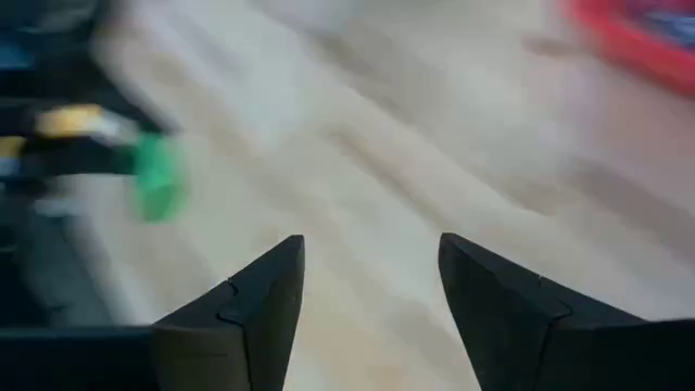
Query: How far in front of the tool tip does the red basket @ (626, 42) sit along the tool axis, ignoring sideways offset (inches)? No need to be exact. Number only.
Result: 4
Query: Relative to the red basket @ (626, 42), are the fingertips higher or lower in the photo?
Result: lower
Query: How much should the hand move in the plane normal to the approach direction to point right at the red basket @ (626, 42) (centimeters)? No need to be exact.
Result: right: 13 / up: 6
